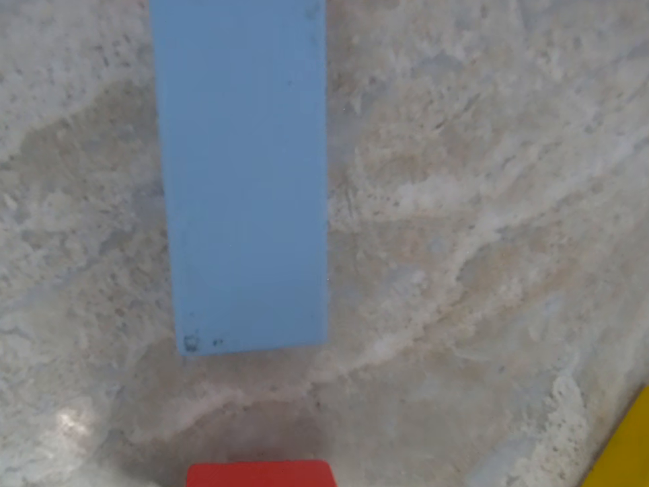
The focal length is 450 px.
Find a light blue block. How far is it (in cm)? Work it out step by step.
Location: (239, 25)
Opposite edges: (162, 162), (325, 159)
Span in the image = sqrt((325 - 162)^2 + (162 - 159)^2) = 163 px
Actual span: about 2.8 cm
Distance from the camera = focal length * actual span / span in the image = 450 * 2.8 / 163 = 7.7 cm
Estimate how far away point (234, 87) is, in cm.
7.4
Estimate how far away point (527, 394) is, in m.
0.113
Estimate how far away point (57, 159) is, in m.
0.086
